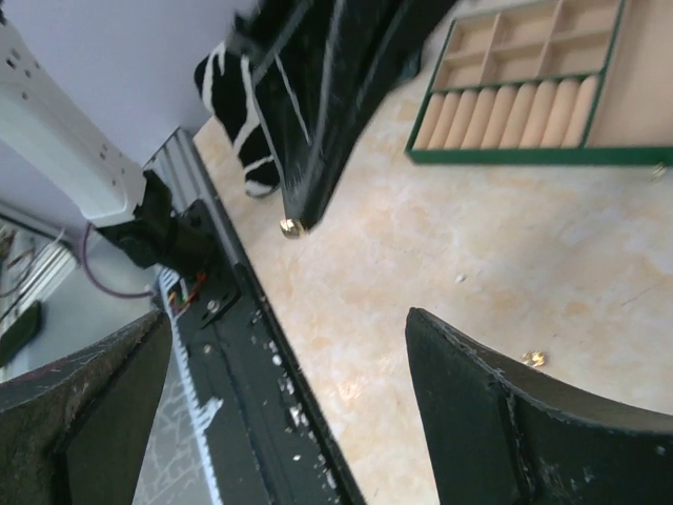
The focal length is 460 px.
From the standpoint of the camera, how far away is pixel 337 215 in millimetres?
485

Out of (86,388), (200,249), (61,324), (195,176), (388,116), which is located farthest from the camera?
(61,324)

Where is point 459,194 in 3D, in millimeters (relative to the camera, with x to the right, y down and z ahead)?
(107, -51, 411)

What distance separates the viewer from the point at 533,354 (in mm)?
325

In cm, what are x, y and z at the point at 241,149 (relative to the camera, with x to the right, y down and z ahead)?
(-12.6, -13.5, 59.0)

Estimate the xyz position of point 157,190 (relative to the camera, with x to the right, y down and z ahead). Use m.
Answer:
(-0.196, -0.067, 0.482)

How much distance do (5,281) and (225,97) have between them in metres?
0.773

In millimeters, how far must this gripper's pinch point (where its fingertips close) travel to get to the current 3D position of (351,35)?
112

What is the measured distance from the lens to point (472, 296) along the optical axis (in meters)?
0.366

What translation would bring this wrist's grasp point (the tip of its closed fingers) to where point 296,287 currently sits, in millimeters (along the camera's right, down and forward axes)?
(-27, 16, 329)

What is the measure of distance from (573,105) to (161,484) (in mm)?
522

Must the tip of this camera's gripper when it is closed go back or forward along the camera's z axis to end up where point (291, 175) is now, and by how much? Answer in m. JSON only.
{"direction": "forward", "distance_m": 0.053}

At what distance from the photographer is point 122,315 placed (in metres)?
0.641

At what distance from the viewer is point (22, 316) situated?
0.825 metres

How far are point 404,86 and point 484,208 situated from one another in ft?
0.619

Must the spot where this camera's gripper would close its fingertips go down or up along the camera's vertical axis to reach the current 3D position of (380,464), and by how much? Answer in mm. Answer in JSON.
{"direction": "down", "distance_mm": 143}

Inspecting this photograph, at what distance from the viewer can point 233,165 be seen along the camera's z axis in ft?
2.085

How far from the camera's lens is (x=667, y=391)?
0.914 feet

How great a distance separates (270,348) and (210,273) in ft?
0.487

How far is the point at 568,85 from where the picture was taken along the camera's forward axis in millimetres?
368

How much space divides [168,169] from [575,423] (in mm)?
760

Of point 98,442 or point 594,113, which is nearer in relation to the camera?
point 98,442

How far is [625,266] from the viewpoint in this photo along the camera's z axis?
0.317 metres

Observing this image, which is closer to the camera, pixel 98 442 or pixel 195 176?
pixel 98 442

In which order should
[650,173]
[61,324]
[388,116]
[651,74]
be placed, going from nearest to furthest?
[650,173]
[651,74]
[388,116]
[61,324]

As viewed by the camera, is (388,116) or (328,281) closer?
(328,281)

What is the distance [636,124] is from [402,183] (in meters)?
0.188
